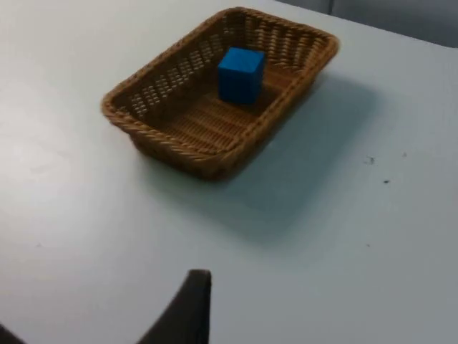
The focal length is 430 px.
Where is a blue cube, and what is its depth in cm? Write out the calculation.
Location: (240, 69)
Edges: (236, 102), (243, 49)
Size in the image = √((243 − 236)² + (102 − 49)²) = 53 px
Physical size ≈ 7.1 cm
Depth = focal length × physical size ÷ size in the image = 430 × 7.1 ÷ 53 = 57.6 cm
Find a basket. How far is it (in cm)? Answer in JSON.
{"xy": [174, 116], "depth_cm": 59.6}
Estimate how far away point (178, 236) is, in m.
0.47
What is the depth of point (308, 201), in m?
0.49
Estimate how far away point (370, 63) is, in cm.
67.5
